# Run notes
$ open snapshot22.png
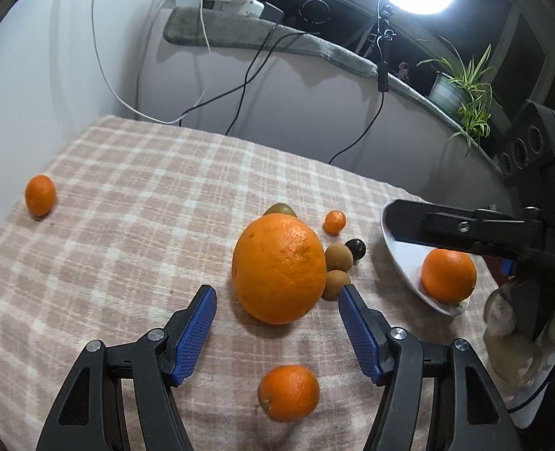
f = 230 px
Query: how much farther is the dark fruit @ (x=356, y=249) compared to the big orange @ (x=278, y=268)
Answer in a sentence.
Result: The gap is 4.1 inches.
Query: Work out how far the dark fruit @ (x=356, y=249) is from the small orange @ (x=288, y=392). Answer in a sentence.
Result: My estimate is 6.2 inches.
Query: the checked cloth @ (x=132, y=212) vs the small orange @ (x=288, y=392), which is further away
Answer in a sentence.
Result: The checked cloth is the more distant one.
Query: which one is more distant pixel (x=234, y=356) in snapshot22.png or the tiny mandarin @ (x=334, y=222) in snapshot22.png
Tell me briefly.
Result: the tiny mandarin @ (x=334, y=222) in snapshot22.png
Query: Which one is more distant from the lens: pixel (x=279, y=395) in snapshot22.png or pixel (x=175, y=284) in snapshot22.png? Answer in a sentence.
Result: My answer is pixel (x=175, y=284) in snapshot22.png.
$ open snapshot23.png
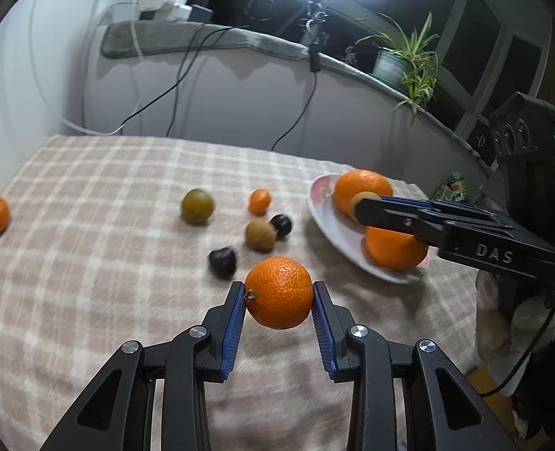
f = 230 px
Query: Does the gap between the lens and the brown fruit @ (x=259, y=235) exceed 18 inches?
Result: no
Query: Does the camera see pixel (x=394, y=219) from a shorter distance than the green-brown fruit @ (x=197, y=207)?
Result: yes
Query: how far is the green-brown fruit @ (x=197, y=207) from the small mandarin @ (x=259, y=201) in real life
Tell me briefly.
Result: 2.7 inches
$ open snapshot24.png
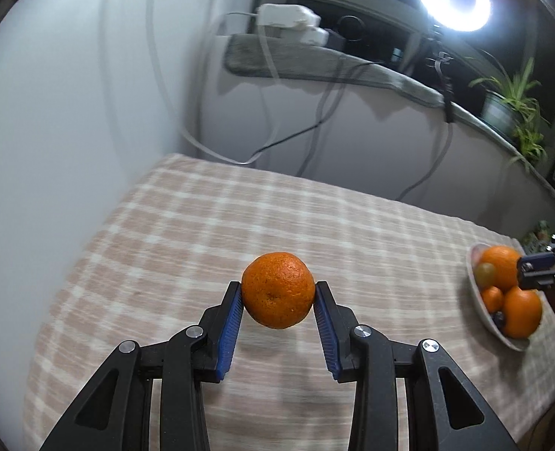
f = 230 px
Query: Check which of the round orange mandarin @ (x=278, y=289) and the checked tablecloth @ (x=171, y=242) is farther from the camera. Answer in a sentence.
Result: My answer is the checked tablecloth.
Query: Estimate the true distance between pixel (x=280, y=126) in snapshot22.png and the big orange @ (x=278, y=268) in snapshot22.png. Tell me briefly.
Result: About 16.8 inches, straight-line.
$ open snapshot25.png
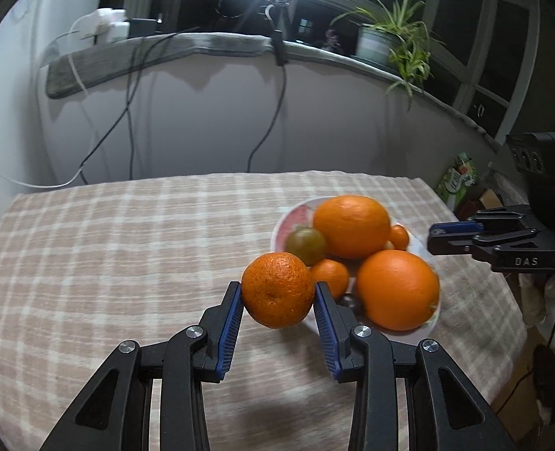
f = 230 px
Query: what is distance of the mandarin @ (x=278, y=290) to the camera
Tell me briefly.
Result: Somewhere near 4.1 inches.
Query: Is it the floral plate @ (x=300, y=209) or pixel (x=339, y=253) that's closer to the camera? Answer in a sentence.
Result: Pixel (x=339, y=253) is nearer.
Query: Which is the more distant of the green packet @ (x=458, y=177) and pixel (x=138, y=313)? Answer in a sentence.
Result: That would be the green packet @ (x=458, y=177).
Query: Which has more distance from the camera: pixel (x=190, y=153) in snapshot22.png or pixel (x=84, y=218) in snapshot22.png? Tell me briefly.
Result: Farther: pixel (x=190, y=153) in snapshot22.png
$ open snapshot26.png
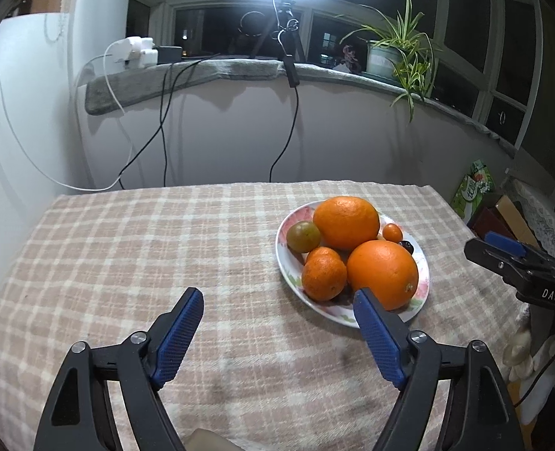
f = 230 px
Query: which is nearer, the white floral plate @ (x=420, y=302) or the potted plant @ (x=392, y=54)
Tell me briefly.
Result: The white floral plate.
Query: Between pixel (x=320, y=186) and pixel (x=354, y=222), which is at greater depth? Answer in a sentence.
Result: The more distant is pixel (x=320, y=186).
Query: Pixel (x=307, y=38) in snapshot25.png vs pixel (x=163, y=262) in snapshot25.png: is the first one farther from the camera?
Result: yes
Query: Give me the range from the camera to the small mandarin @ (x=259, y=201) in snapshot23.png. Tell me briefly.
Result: 9.6 inches or so.
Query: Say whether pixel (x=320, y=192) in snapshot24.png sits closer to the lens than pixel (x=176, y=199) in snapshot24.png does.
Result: no
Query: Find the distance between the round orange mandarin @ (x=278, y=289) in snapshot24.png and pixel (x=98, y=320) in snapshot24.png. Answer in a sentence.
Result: That's roughly 5.9 inches.
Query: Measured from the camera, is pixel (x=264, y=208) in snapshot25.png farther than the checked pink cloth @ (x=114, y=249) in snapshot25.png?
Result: yes
